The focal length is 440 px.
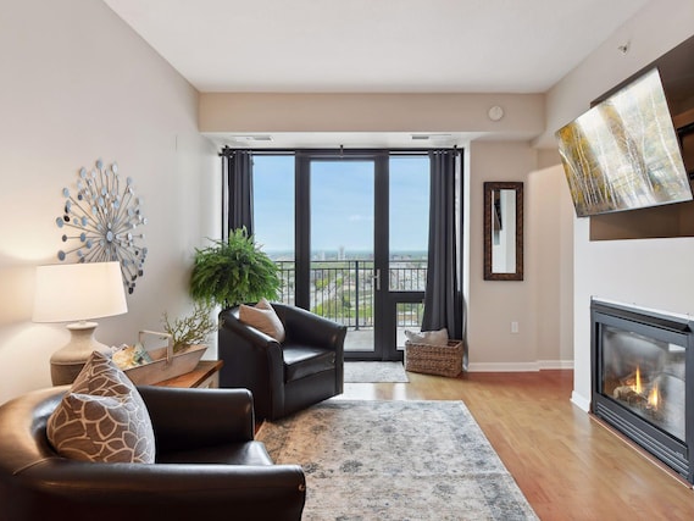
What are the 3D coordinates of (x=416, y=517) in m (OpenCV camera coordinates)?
(0.32, 1.16, 2.00)

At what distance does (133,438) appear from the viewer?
55.4 inches

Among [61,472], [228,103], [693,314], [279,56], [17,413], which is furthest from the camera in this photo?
[228,103]

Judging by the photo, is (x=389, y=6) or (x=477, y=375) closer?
(x=389, y=6)

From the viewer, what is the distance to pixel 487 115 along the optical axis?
4.09m

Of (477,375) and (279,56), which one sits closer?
(279,56)

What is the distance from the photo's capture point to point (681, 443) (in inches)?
92.6

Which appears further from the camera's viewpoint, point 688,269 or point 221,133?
point 221,133

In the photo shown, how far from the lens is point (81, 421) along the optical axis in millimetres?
1335

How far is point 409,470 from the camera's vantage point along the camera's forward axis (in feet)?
8.03

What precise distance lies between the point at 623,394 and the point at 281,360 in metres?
2.36

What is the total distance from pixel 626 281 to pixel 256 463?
255cm

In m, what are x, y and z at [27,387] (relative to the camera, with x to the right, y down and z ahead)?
(-1.45, 0.58, 2.07)

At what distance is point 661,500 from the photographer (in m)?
2.14

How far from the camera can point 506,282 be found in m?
4.45

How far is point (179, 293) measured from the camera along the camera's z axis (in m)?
3.81

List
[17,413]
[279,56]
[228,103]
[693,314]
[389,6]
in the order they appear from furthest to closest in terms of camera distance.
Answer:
[228,103] → [279,56] → [389,6] → [693,314] → [17,413]

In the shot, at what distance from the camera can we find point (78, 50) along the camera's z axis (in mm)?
2405

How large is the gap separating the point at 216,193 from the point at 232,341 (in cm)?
190

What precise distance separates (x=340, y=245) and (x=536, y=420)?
8.48ft

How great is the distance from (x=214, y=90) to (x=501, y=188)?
2926 millimetres

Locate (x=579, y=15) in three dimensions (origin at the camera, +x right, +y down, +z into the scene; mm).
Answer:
(1458, -1533, 2722)

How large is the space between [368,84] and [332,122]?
0.48 metres
